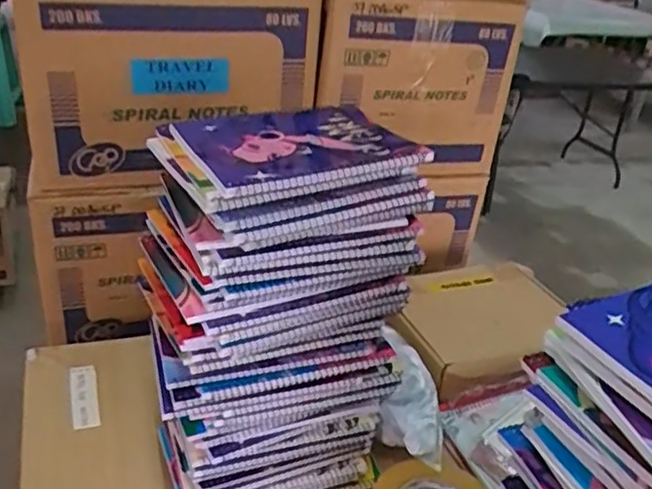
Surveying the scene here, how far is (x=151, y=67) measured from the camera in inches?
39.62

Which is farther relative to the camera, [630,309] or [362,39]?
[362,39]

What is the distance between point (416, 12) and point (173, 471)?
797 millimetres

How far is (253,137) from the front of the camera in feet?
2.059

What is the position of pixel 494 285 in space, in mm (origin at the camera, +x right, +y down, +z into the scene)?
(294, 72, 1164)

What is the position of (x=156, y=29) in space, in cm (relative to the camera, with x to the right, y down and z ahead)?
(-25.0, -31.6, 98.2)

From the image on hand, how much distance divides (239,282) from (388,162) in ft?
0.551

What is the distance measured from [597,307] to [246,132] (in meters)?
0.353

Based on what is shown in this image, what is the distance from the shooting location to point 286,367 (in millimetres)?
652

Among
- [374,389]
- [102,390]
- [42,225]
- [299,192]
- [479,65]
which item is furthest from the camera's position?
[479,65]

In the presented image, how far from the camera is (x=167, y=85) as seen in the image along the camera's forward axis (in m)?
1.052

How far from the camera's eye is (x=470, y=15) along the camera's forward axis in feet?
3.725

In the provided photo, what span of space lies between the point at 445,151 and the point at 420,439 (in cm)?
62.2

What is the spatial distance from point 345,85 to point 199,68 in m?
0.240

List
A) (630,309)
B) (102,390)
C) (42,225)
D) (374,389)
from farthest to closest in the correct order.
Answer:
(42,225), (102,390), (374,389), (630,309)

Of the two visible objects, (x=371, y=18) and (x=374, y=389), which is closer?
(x=374, y=389)

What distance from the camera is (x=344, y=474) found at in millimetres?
768

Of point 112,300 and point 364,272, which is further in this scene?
point 112,300

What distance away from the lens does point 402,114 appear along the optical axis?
1174mm

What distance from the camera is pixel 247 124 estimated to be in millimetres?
643

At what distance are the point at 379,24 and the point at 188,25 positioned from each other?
0.308 m

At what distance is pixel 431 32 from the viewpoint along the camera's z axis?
3.671ft

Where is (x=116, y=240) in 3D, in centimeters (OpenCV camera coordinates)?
(-34.1, -0.7, 108.6)
